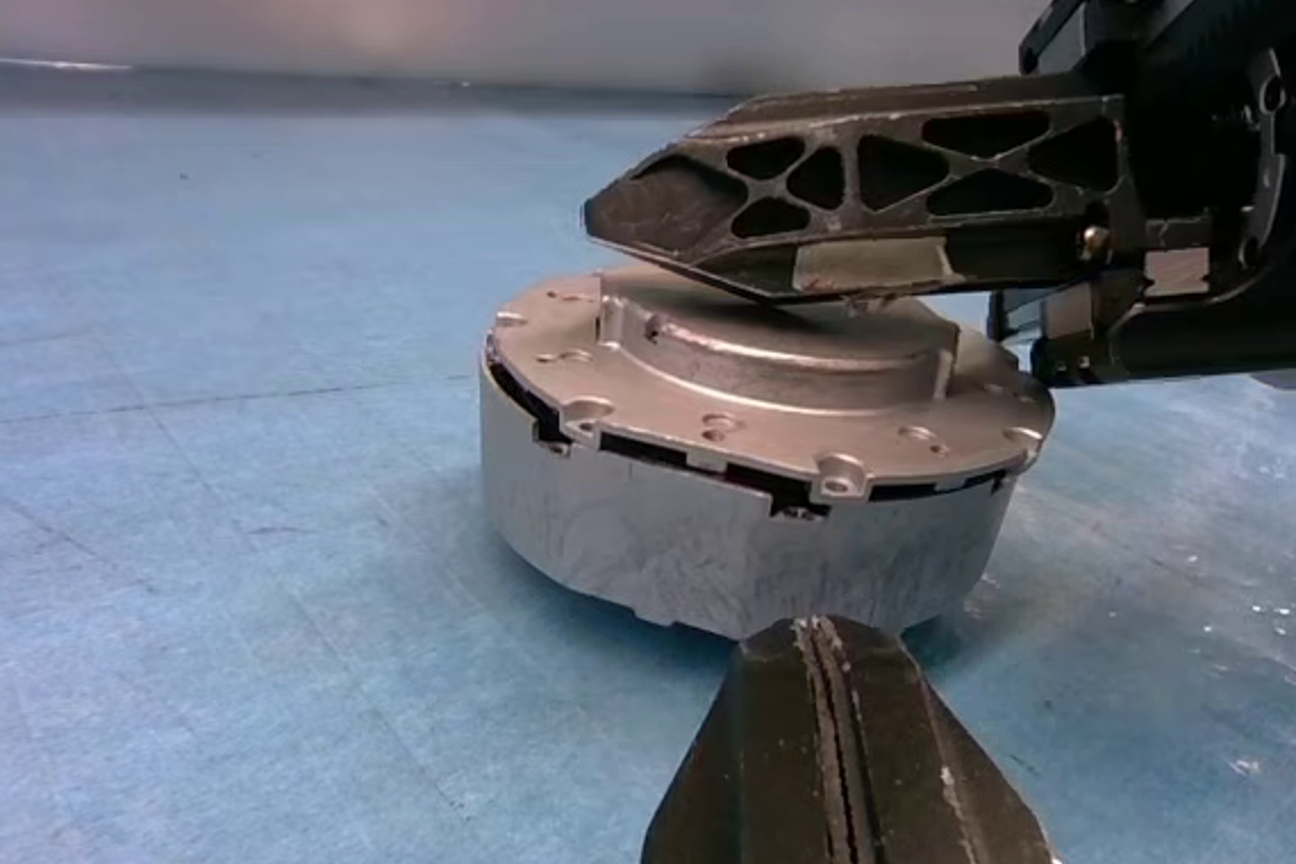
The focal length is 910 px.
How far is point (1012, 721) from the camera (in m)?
0.134
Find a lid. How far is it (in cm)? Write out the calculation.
Position in the image: (765, 362)
Endpoints: (491, 351), (1050, 421)
Apparent span = sqrt((1050 - 491)**2 + (421 - 351)**2) = 563 px
Actual span ~ 8.3 cm
Depth = focal length * actual span / apparent span = 910 * 8.3 / 563 = 13.4 cm
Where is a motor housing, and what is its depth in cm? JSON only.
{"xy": [728, 521], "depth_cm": 11.7}
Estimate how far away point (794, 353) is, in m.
0.126
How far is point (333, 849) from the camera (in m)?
0.098
